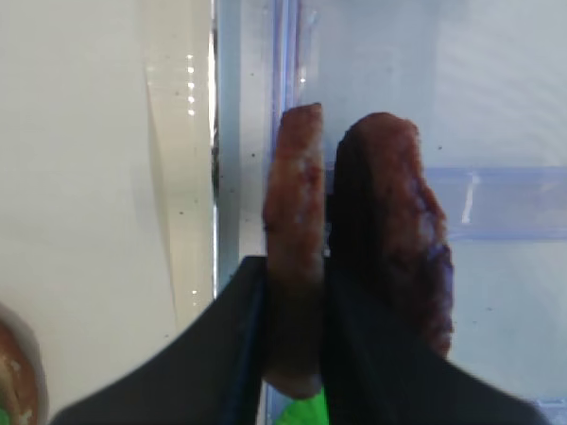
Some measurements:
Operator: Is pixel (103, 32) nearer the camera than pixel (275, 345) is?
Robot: no
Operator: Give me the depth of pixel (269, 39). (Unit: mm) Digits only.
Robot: 175
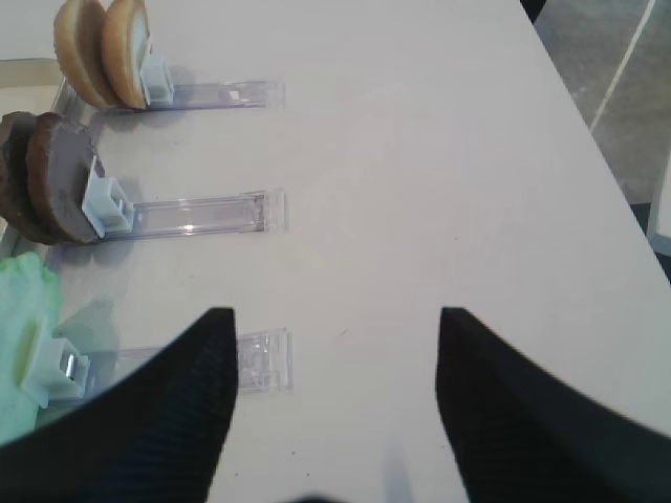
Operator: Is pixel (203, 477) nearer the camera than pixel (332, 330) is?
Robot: yes
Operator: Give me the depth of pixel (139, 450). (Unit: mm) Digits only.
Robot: 65
